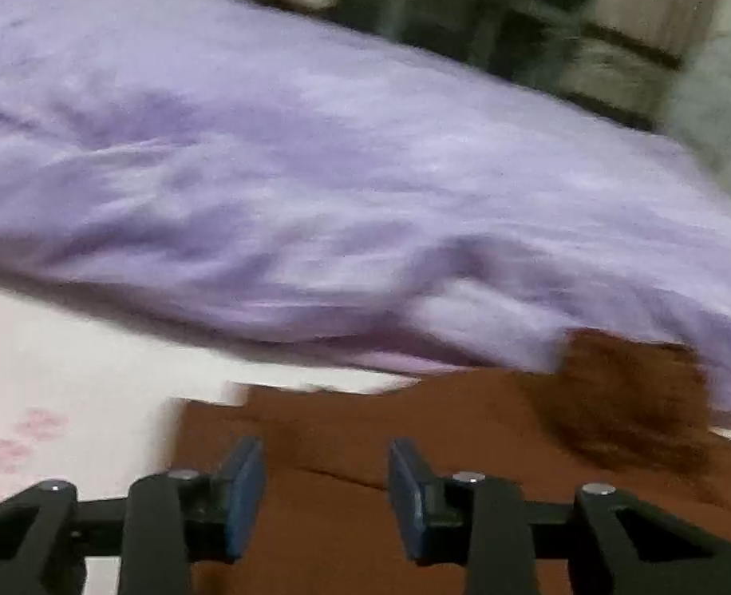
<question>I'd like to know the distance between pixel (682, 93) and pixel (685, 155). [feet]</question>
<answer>I get 2.1ft.</answer>
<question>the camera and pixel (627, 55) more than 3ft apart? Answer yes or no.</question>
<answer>Yes.</answer>
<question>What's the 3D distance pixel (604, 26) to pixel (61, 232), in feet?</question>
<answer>Close to 7.8ft.</answer>
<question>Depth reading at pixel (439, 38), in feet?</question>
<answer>I'd estimate 10.7ft.</answer>
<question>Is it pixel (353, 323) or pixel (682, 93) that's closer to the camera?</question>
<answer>Should be pixel (353, 323).</answer>
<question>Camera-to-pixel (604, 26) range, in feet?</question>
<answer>Roughly 6.9ft.</answer>
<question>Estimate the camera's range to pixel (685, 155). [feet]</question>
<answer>The camera is 5.8ft from pixel (685, 155).</answer>
